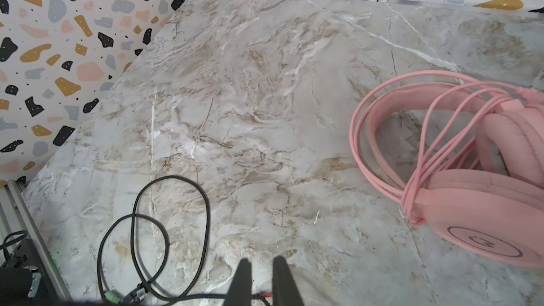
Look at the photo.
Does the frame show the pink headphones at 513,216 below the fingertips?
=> No.
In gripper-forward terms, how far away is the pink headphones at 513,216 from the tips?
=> About 7.6 cm.
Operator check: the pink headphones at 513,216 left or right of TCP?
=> Right.
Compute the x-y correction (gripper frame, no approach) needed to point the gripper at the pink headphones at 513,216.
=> 19.7 cm to the right, 5.3 cm down.
